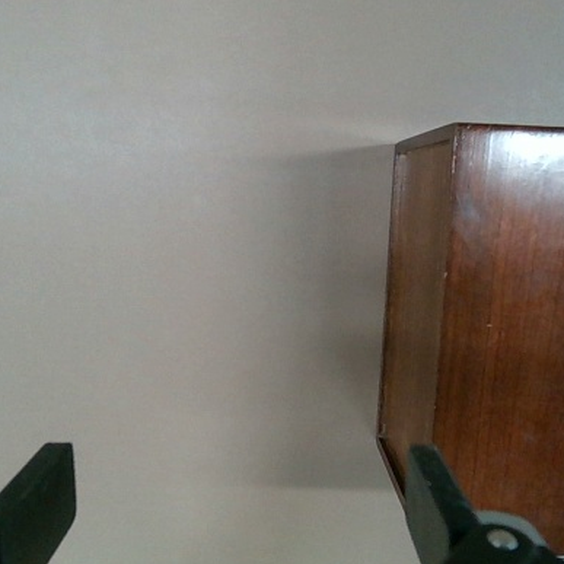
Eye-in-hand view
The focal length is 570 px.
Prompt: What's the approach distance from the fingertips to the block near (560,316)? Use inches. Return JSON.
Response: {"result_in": 10.6}

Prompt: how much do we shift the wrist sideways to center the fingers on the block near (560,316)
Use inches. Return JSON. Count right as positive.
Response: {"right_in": 9.0}

